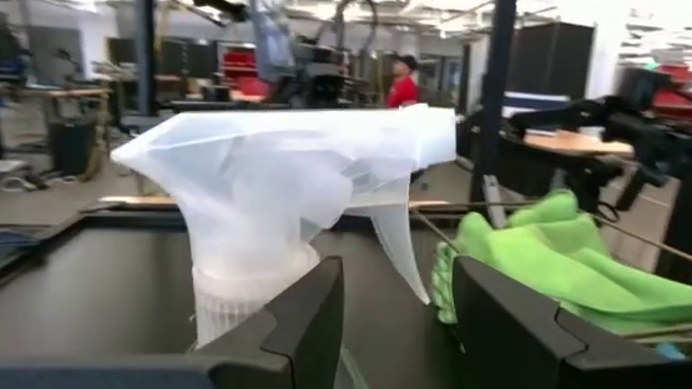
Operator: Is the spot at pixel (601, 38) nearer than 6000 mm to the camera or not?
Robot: Yes
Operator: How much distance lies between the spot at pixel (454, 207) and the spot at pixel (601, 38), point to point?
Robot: Around 3721 mm
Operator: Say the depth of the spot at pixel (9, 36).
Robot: Around 3780 mm
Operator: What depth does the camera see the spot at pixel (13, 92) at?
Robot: Around 3988 mm
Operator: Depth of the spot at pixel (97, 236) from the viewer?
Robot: Around 678 mm
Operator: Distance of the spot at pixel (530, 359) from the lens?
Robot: Around 64 mm
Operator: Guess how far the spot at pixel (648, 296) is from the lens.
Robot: Around 297 mm
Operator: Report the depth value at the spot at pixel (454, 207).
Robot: Around 840 mm
